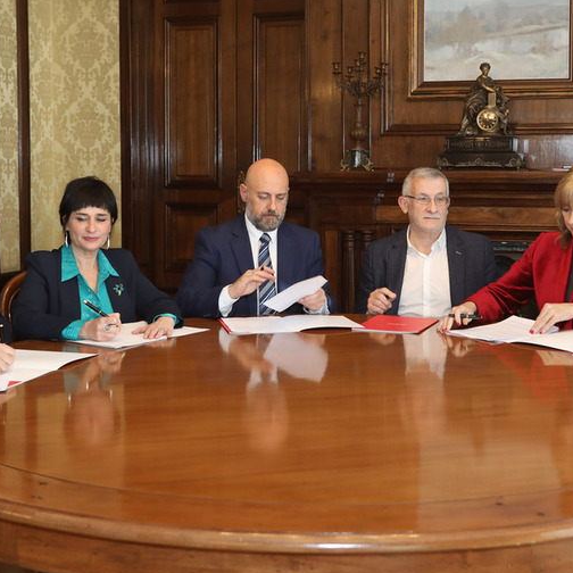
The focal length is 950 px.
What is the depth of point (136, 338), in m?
2.629
